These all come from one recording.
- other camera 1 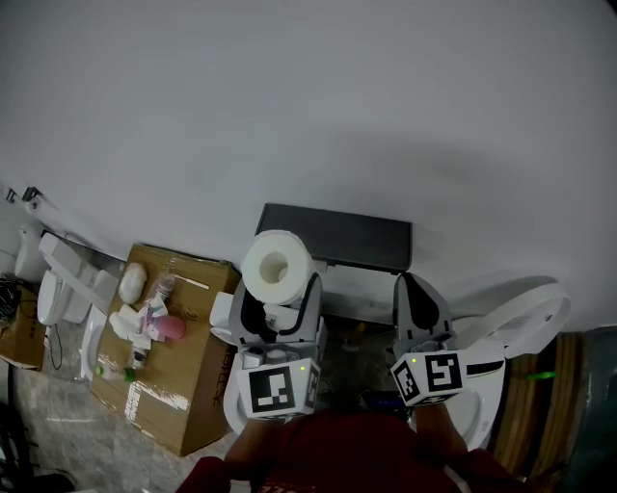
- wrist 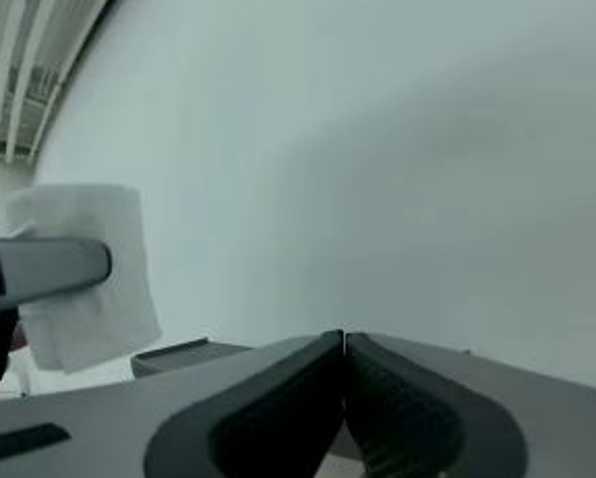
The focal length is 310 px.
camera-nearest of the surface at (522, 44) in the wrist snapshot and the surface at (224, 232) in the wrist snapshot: surface at (522, 44) in the wrist snapshot
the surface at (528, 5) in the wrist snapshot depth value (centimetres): 15.4
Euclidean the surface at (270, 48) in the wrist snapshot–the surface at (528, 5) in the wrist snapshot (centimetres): 29.4
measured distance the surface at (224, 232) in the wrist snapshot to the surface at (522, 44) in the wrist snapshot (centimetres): 34.9
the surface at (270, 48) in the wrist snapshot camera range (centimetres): 34.6
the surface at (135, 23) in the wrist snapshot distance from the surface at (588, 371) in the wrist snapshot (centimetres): 129.3
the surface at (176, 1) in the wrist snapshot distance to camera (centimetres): 62.2
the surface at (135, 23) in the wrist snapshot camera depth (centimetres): 85.4
